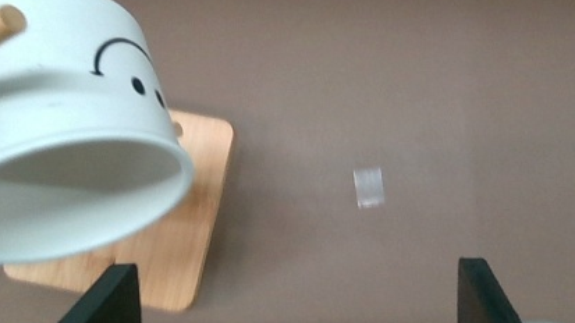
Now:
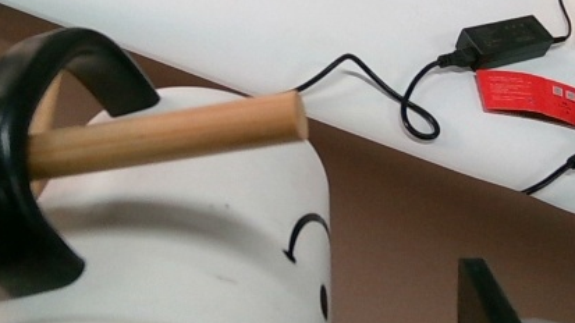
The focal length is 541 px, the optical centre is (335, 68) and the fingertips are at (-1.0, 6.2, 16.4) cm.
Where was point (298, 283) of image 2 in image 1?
[109, 85]
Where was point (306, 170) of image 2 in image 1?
[94, 13]
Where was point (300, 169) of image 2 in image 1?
[87, 15]
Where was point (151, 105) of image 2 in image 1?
out of view
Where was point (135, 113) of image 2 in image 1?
out of view
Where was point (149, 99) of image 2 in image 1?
out of view
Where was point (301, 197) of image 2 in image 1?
[95, 33]
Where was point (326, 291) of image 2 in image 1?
[140, 80]
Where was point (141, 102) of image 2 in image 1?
out of view
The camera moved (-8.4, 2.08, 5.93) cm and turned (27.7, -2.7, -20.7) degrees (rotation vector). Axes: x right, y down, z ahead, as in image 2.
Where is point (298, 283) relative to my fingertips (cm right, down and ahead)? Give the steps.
Match in image 1: (109, 85)
Lens distortion: small
Corrected for the turn = (109, 85) rotated by (-27.7, 2.7, 20.7) degrees = (76, 273)
Parallax in x = 76 - 298 = -222 px
Pixels from centre = 76 - 335 = -259 px
Depth = (focal length · move right - pixels from centre · move ahead) / parallax = (541 · (-8.4) - (-259) · 5.93) / (-222) = (-4544.4 - (-1535.87)) / (-222) = -3008.53 / (-222) = 13.6 cm
Right of the camera = (x - centre x) · depth / focal length = (298 - 335) · 13.6 / 541 = -0.9 cm
Down from the camera = (y - centre y) · depth / focal length = (283 - 68) · 13.6 / 541 = 5.4 cm
From the fingertips = (right, down, depth) - fingertips = (-0.9, 5.4, 13.6) - (-1.0, 6.2, 16.4) = (0.1, -0.8, -2.8) cm
Is that point where the fingertips would close? maybe
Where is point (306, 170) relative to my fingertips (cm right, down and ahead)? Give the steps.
Match in image 1: (94, 13)
Lens distortion: small
Corrected for the turn = (94, 13) rotated by (-27.7, 2.7, 20.7) degrees = (104, 195)
Parallax in x = 104 - 306 = -202 px
Pixels from centre = 104 - 335 = -231 px
Depth = (focal length · move right - pixels from centre · move ahead) / parallax = (541 · (-8.4) - (-231) · 5.93) / (-202) = (-4544.4 - (-1369.83)) / (-202) = -3174.57 / (-202) = 15.7 cm
Right of the camera = (x - centre x) · depth / focal length = (306 - 335) · 15.7 / 541 = -0.8 cm
Down from the camera = (y - centre y) · depth / focal length = (170 - 68) · 15.7 / 541 = 3.0 cm
From the fingertips = (right, down, depth) - fingertips = (-0.8, 3.0, 15.7) - (-1.0, 6.2, 16.4) = (0.2, -3.2, -0.7) cm
Is that point where the fingertips would close? no
